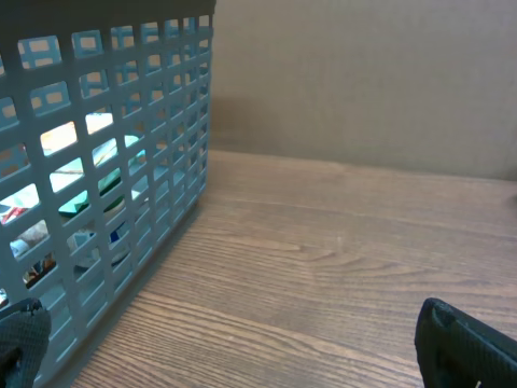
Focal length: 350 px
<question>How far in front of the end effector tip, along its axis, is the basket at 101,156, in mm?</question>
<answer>174 mm from the fingertips.</answer>
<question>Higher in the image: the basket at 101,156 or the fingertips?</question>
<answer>In the image, the basket at 101,156 appears higher than the fingertips.</answer>
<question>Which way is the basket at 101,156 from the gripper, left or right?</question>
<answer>Looks like left.</answer>
